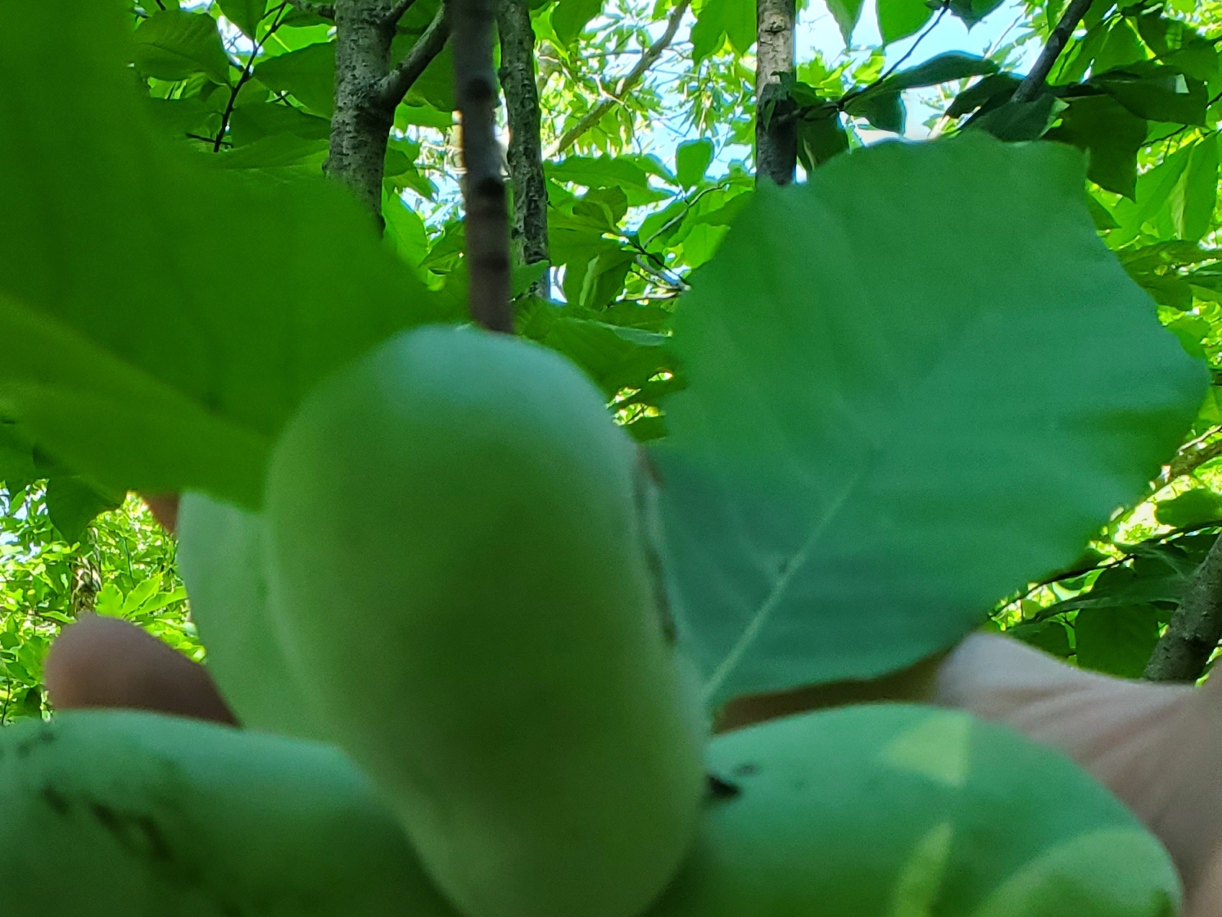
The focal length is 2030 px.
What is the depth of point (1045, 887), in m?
0.28
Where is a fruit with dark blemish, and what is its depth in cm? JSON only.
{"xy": [158, 895], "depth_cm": 26.4}
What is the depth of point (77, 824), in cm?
26.3
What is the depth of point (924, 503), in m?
0.33
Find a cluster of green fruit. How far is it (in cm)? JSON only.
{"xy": [499, 816], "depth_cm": 25.8}
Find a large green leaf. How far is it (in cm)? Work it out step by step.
Position in the image: (903, 409)
Edge pixels: (698, 659), (1079, 160)
Span in the image = √((1079 - 698)² + (659 - 160)²) = 628 px
True span ≈ 10.3 cm
Depth = focal length × true span / span in the image = 2030 × 10.3 / 628 = 33.3 cm
